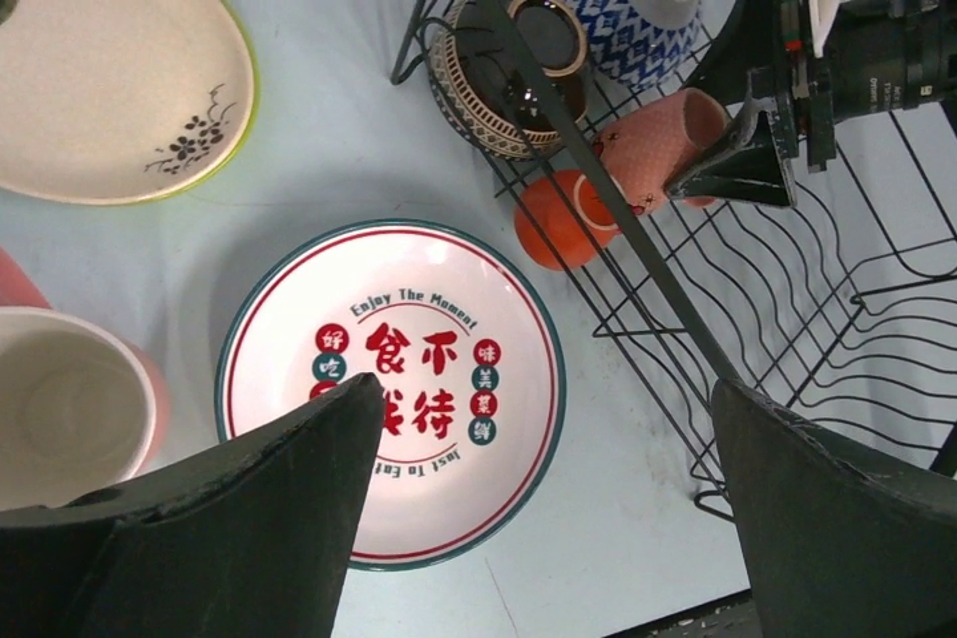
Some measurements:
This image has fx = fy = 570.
Swinging the camera right or left would put the cup closer to the centre of view. Which is it?
A: right
B: left
Answer: B
Which way should the gripper move sideways to bump into the cup, right or left, from the camera's view?
A: right
B: left
Answer: B
